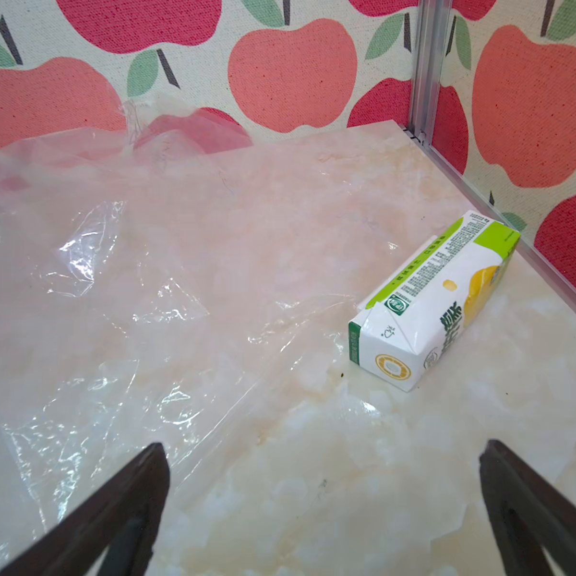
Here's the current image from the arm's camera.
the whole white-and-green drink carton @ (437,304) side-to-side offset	Right by 74mm
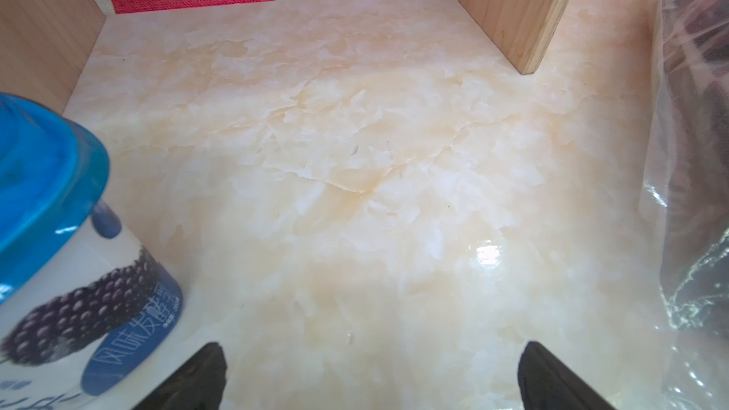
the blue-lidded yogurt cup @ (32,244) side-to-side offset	Left by 90mm
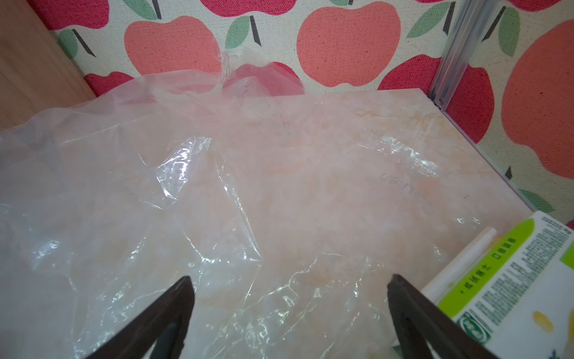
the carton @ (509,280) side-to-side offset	Right by 138mm
